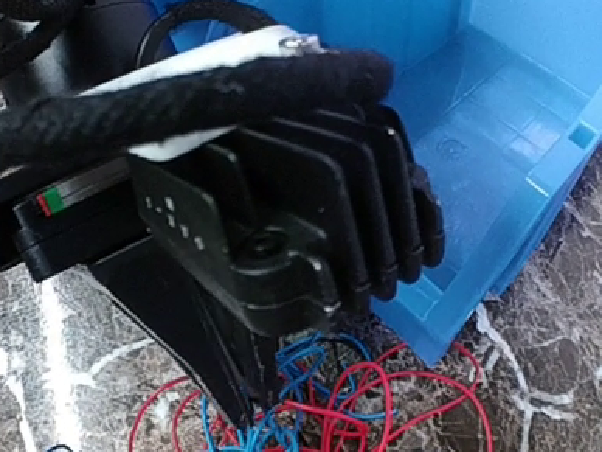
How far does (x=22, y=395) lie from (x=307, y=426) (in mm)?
143

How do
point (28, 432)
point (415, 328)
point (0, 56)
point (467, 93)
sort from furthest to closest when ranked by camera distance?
point (467, 93)
point (28, 432)
point (415, 328)
point (0, 56)

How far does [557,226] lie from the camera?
274 mm

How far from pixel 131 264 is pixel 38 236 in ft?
0.081

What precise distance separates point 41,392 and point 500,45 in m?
0.361

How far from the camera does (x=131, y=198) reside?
5.02 inches

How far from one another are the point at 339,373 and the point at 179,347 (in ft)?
0.373

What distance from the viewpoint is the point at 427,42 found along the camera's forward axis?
1.093 feet

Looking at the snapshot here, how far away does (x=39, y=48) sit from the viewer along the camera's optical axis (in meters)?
0.123

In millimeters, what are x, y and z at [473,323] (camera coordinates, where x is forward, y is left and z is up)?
(248, -85, -47)

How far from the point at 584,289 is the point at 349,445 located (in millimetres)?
145

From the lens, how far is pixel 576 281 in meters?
0.256

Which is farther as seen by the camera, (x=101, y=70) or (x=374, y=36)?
(x=374, y=36)

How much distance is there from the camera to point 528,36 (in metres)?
0.328

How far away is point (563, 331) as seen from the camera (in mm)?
242

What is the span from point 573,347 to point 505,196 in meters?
0.089

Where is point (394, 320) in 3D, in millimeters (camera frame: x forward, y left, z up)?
(213, -39, -38)

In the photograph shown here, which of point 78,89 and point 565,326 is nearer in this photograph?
point 78,89

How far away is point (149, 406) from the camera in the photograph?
9.12 inches

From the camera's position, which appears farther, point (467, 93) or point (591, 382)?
point (467, 93)

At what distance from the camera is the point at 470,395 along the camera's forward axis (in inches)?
8.90

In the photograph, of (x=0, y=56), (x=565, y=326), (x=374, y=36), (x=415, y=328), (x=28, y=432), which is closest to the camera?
(x=0, y=56)

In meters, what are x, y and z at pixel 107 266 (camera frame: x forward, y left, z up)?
(0.125, 0.048, -0.010)
